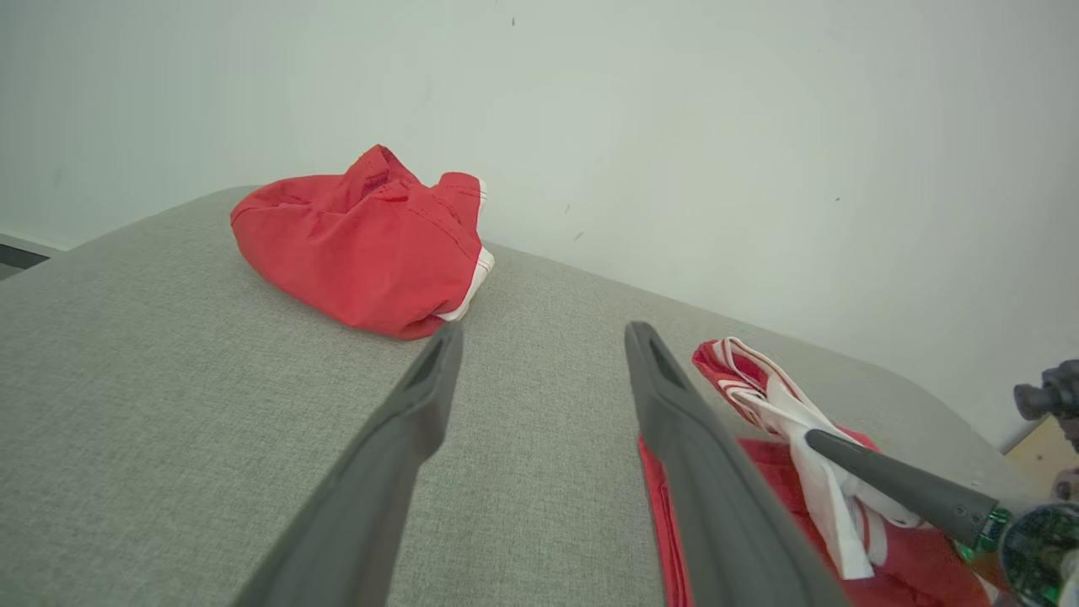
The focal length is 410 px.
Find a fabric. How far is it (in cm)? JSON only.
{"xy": [361, 239], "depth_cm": 29.2}
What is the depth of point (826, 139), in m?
0.583
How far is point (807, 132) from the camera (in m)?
0.578
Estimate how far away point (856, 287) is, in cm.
70.1
